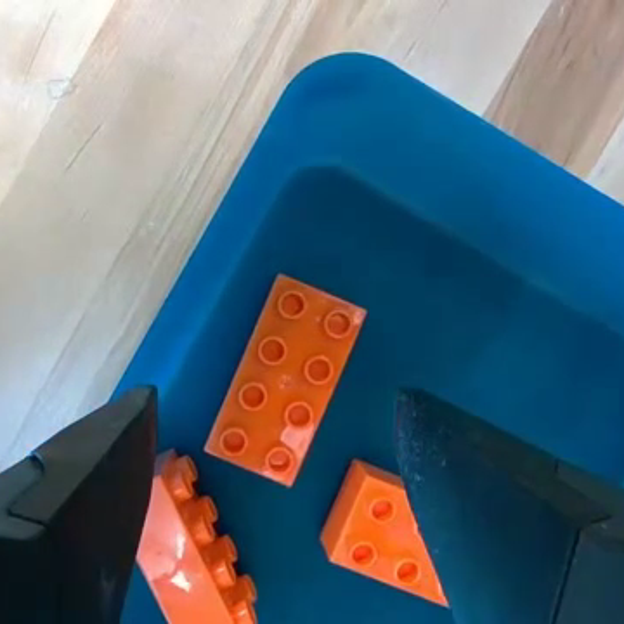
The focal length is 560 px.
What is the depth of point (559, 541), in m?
0.061
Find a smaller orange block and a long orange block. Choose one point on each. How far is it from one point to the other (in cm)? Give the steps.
Smaller orange block: pixel (378, 533), depth ~ 18.5 cm
Long orange block: pixel (286, 377), depth ~ 18.3 cm
Difference across the image ~ 6.0 cm
Depth difference = 18.5 - 18.3 = 0.2 cm
Total distance = sqrt(difference across the image**2 + depth difference**2) = sqrt(6.0**2 + 0.2**2) = 6.0 cm
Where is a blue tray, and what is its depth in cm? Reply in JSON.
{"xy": [543, 330], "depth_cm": 20.3}
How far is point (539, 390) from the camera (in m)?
0.204
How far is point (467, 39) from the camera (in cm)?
19.7
